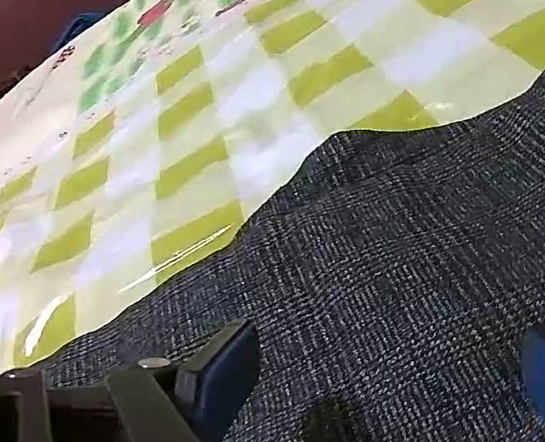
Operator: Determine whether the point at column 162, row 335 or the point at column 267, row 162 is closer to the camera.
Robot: The point at column 162, row 335
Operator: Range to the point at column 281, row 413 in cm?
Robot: ~18.4 centimetres
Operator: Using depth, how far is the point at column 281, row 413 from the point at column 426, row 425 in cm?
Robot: ~4.8 centimetres
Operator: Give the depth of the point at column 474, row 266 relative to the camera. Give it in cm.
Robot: ~18.3 centimetres
